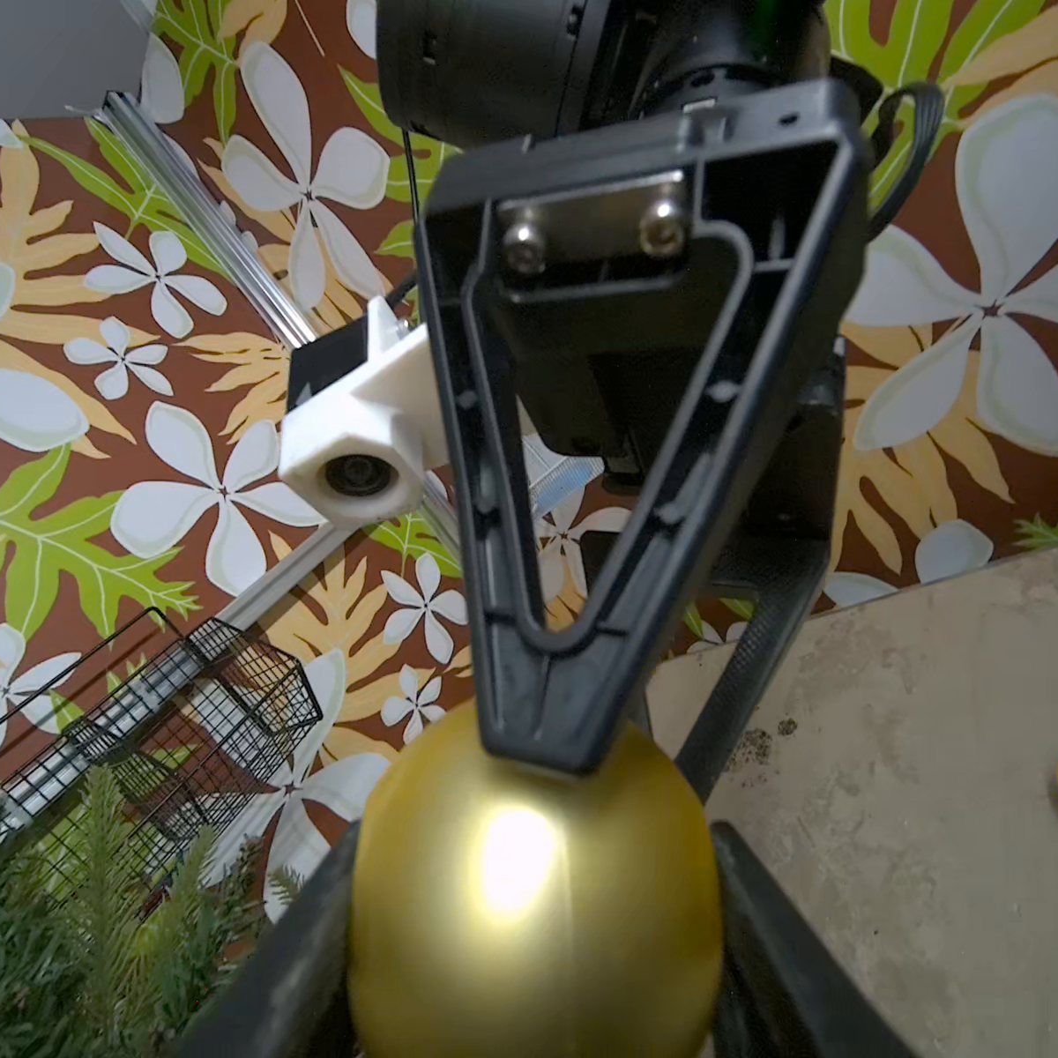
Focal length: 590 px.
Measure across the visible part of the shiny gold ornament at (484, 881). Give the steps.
True size ~ 4.7 cm
Endpoints: (353, 881), (718, 881)
Size in pixels = 718 - 353 = 365 px
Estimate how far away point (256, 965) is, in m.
0.07
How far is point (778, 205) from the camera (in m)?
0.08
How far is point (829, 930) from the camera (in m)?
0.39
